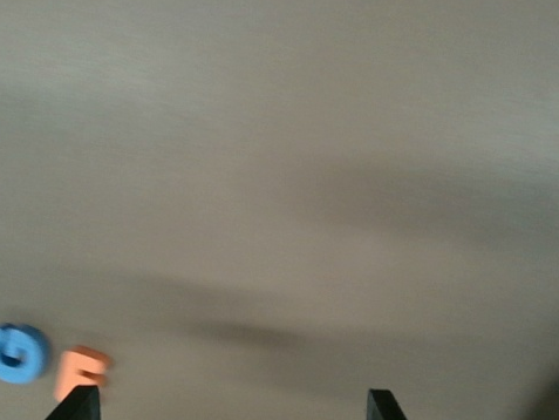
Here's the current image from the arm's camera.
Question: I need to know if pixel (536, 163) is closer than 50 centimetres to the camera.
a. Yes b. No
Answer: a. Yes

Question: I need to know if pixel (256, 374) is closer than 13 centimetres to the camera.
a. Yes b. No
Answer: b. No

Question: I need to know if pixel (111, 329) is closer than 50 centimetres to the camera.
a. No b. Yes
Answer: b. Yes

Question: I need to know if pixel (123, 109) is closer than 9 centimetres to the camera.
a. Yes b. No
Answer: b. No

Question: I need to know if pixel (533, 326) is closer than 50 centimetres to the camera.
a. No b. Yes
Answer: b. Yes

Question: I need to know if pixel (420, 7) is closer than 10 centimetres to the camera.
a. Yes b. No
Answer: b. No

